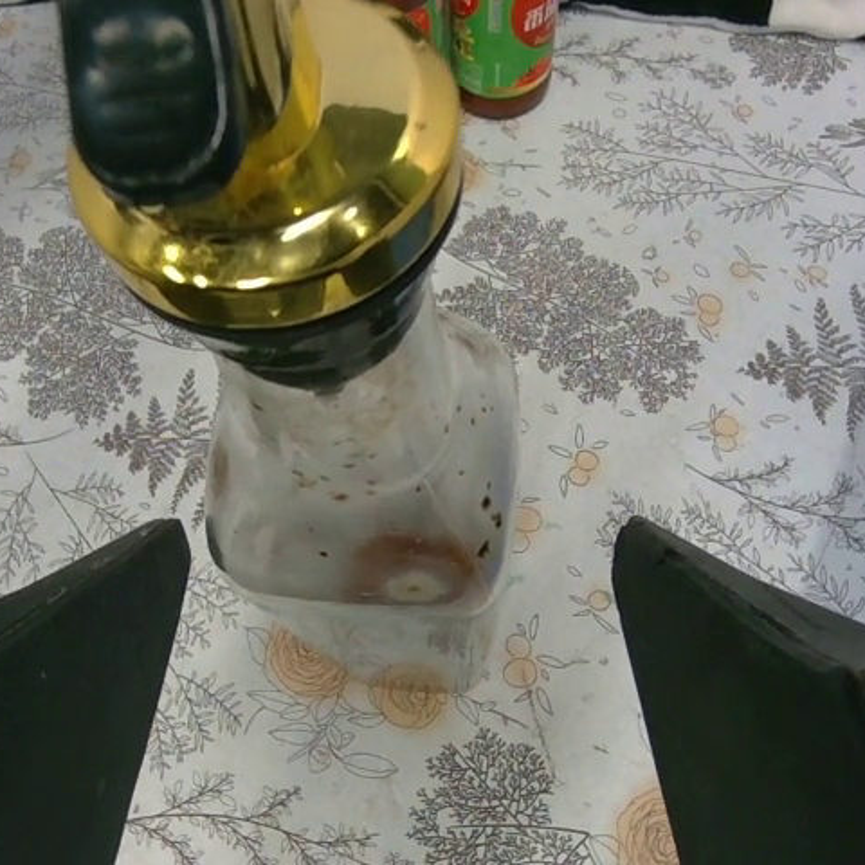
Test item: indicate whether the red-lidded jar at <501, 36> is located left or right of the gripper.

right

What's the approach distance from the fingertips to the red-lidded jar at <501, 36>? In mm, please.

285 mm

